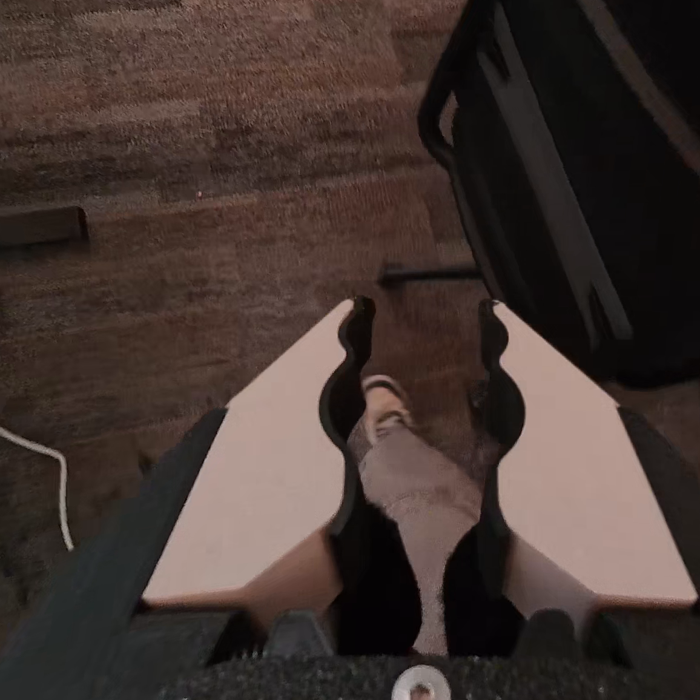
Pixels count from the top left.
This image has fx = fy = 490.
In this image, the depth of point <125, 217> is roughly 124.9 centimeters.
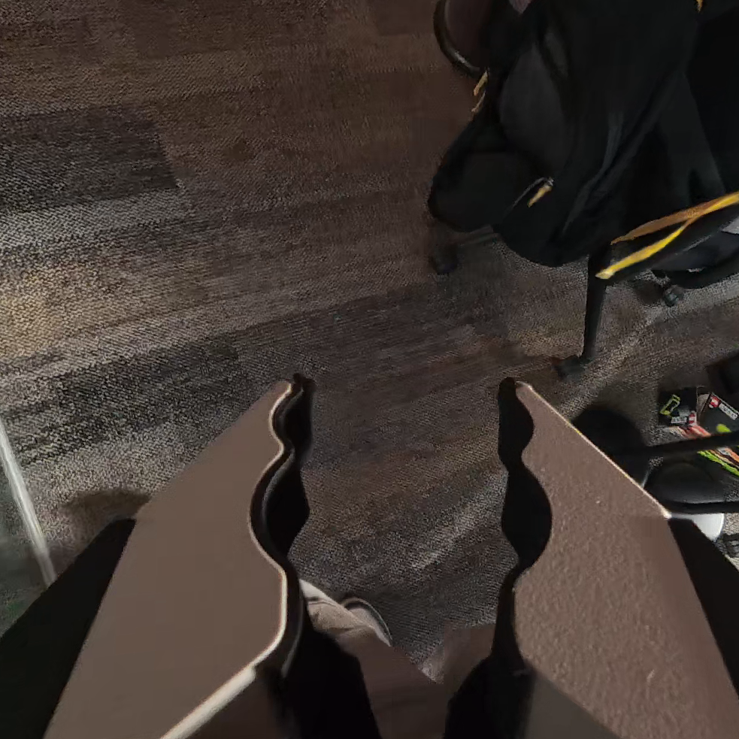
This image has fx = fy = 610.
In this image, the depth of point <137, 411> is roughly 119.1 centimeters.
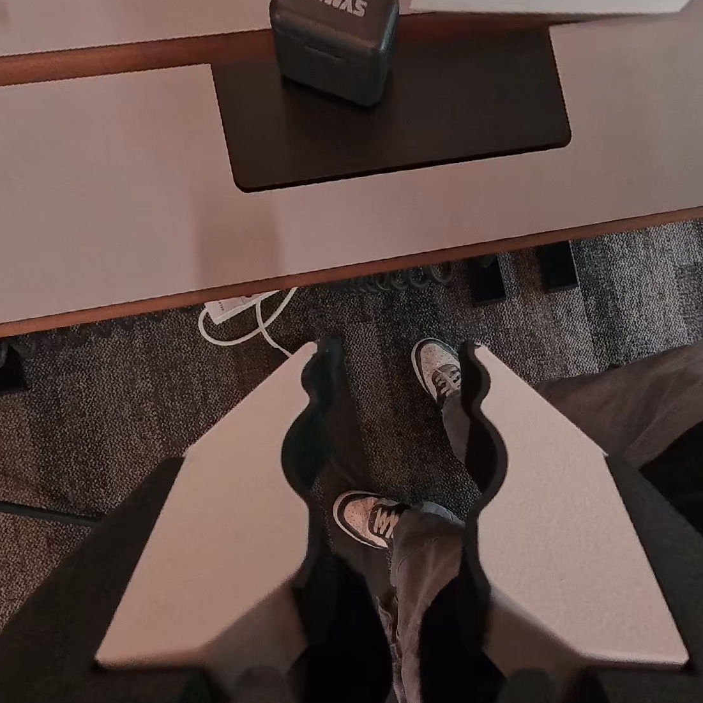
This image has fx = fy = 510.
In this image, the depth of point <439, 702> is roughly 30.3 centimeters.
